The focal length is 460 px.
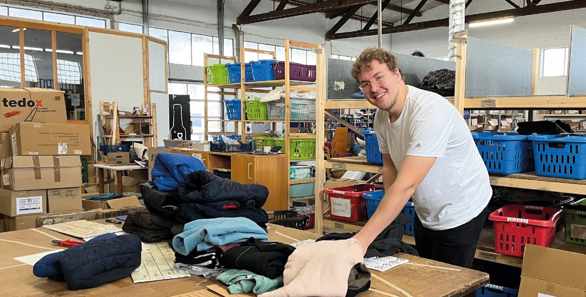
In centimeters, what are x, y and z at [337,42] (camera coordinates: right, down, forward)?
(157, -377, 1633)

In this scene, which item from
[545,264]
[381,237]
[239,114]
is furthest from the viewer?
[239,114]

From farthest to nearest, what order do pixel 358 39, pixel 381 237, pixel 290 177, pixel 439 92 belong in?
pixel 358 39, pixel 290 177, pixel 439 92, pixel 381 237

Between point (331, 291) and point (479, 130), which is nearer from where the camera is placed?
point (331, 291)

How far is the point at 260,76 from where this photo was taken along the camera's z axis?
6605 millimetres

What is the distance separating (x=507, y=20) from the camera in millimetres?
10992

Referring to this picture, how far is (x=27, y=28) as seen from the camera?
781 cm

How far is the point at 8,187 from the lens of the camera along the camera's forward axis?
426cm

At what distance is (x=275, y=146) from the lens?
637 centimetres

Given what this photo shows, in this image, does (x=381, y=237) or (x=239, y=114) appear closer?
(x=381, y=237)

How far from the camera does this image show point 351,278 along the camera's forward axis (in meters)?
1.34

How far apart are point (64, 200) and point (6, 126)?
1025 millimetres

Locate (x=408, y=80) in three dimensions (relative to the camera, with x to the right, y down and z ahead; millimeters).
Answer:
(1008, -587, 3994)

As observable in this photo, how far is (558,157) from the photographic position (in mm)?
2623

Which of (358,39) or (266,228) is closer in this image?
(266,228)

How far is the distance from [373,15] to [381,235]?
14.9m

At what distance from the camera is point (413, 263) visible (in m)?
1.71

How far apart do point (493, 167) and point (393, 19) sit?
1464 cm

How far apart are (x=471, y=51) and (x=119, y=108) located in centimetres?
726

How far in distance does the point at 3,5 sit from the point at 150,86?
11.8 ft

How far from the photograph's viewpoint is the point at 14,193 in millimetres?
4188

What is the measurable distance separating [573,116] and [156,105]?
9223mm

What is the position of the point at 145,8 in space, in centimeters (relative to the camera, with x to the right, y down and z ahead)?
(-370, -349, 1151)
